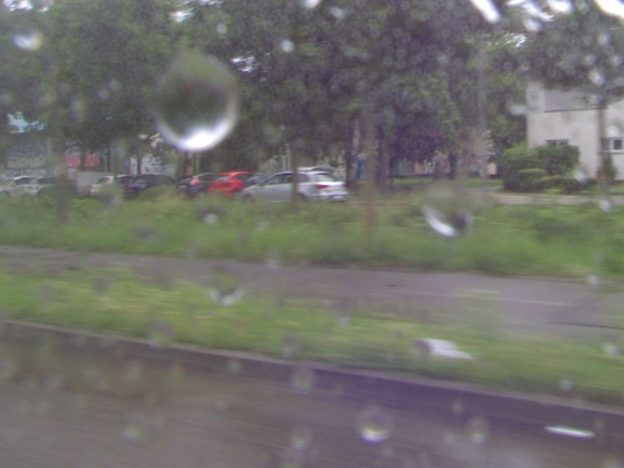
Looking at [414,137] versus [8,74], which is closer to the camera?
[8,74]

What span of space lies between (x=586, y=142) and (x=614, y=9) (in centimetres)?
2593

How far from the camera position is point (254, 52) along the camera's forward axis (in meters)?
24.5

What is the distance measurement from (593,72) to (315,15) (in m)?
7.86

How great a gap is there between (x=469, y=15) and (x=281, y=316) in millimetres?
6339

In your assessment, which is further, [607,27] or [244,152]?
[244,152]

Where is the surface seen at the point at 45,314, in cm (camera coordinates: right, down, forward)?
(-261, 75, 828)

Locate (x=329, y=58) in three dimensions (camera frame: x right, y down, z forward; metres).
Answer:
(0.52, -4.79, 21.82)

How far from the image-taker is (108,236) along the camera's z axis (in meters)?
15.9

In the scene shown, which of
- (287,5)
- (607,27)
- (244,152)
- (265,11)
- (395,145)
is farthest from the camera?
(244,152)

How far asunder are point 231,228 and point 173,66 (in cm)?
640

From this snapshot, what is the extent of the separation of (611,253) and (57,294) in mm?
6640

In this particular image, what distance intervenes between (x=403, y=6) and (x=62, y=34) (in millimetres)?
10760

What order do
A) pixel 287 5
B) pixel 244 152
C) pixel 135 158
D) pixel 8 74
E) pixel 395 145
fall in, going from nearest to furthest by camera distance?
1. pixel 287 5
2. pixel 8 74
3. pixel 395 145
4. pixel 244 152
5. pixel 135 158

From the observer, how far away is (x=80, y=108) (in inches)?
1208

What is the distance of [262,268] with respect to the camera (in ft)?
39.1

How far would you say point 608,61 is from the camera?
16.2 metres

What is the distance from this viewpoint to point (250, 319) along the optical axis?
708 centimetres

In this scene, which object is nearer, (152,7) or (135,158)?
(152,7)

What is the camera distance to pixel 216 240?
14085 mm

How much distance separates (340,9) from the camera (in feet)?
42.9

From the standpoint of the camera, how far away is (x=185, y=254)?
1391cm

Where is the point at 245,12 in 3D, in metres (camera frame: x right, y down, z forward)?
(-1.81, -5.96, 21.75)
